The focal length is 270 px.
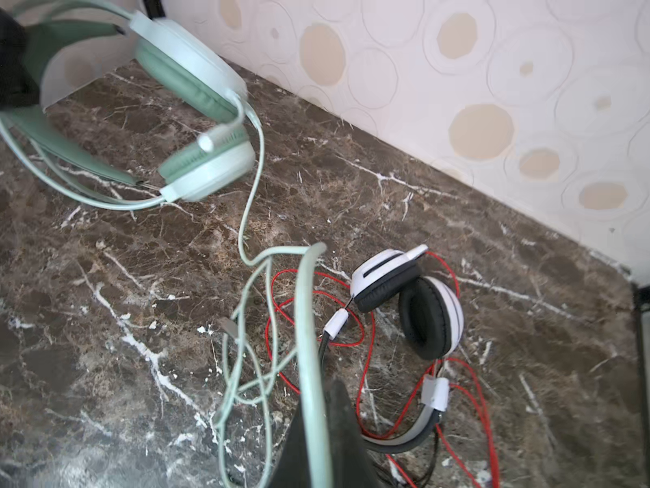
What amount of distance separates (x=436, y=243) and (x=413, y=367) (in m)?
0.207

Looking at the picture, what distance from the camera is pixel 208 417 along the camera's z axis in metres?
0.330

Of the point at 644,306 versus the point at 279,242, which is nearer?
the point at 279,242

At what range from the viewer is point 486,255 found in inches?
19.44

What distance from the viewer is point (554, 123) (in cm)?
43.0

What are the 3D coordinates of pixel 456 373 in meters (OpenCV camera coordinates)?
(0.187, 0.173, 0.392)

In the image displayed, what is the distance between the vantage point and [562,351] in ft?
1.409

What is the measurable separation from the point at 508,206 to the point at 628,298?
247 mm

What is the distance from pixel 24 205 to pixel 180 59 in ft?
1.304

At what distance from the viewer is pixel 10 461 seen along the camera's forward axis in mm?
290

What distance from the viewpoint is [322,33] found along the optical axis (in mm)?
512

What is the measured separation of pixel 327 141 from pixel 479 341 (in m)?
0.437

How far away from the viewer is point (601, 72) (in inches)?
14.38

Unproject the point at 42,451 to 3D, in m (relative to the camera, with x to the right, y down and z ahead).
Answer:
(-0.307, 0.210, 0.296)

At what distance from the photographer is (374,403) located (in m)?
0.361

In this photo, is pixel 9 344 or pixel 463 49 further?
pixel 463 49

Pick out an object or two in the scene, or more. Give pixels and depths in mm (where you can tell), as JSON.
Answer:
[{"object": "ear cups", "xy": [209, 169], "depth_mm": 263}, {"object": "pale green cable", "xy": [248, 202]}, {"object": "white-and-black headset", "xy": [411, 304], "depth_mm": 387}]
